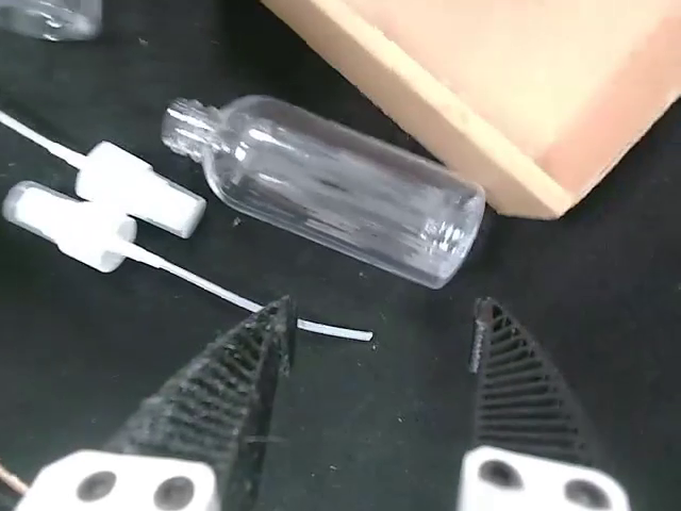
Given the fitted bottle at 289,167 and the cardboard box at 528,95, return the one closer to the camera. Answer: The fitted bottle
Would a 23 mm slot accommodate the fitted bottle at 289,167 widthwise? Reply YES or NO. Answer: NO
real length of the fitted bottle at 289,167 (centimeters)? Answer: 11.1 cm
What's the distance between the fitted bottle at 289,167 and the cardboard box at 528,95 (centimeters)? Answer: 9.9 cm
